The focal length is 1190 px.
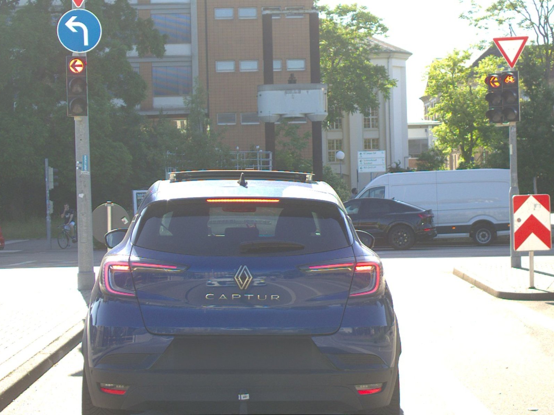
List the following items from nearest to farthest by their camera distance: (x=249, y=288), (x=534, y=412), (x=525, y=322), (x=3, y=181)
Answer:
(x=249, y=288), (x=534, y=412), (x=525, y=322), (x=3, y=181)

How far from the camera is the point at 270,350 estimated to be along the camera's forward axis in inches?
245

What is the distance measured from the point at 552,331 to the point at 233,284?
7.05 metres

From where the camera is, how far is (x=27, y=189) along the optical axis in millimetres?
59244

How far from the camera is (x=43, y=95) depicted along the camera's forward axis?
55.1m

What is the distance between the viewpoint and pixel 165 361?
621 centimetres

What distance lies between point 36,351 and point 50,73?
53.2 m

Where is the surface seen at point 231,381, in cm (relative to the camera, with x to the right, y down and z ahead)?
(-23, 89, 612)

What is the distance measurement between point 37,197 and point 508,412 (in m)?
60.6

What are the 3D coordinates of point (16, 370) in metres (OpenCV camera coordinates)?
(-2.00, 1.25, 9.13)

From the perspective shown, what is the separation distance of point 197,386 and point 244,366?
29 centimetres

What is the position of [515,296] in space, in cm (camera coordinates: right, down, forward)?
(314, 117, 1568)

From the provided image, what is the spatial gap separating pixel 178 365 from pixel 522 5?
68.6m

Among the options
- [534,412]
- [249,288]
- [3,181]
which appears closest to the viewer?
[249,288]

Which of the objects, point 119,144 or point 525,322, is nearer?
point 525,322

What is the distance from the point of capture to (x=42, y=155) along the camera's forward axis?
5342cm

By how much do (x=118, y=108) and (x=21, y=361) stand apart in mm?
56906

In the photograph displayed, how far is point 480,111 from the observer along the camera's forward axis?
77899 mm

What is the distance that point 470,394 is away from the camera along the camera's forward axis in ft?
28.8

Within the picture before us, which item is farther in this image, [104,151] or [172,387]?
[104,151]

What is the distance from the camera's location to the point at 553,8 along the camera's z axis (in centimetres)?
7324

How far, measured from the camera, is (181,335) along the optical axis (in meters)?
6.17

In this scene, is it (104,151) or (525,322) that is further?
(104,151)
